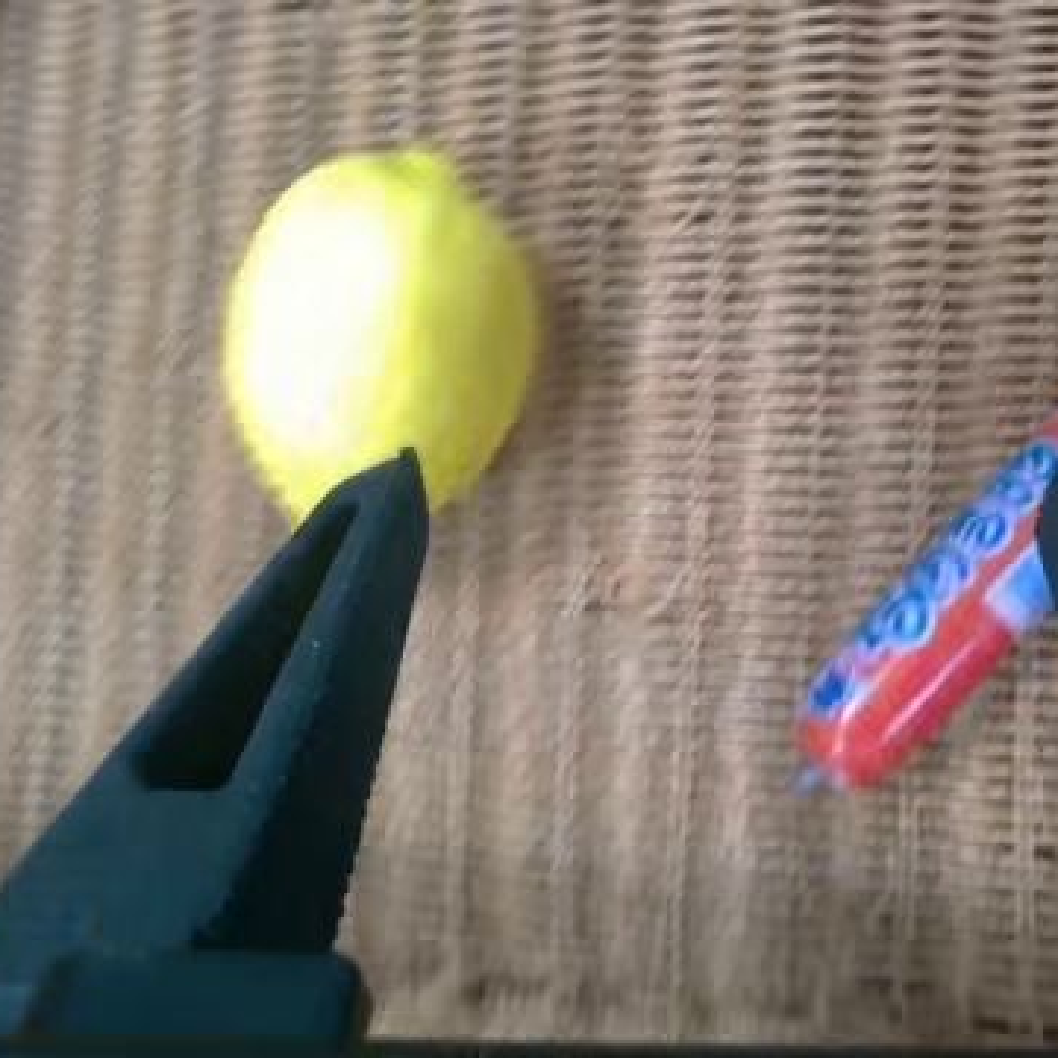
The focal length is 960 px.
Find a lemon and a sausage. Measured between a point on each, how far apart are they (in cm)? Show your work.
Lemon: pixel (380, 324), depth: about 19.6 cm
Sausage: pixel (965, 592), depth: about 20.6 cm
Offset across the image: about 13.5 cm
Depth offset = 20.6 - 19.6 = 1.0 cm
Straight-line distance = sqrt(offset across the image^2 + depth offset^2) = sqrt(13.5^2 + 1.0^2) = 13.5 cm
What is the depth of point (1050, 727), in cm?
23.6
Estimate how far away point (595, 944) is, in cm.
23.5
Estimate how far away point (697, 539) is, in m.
0.25
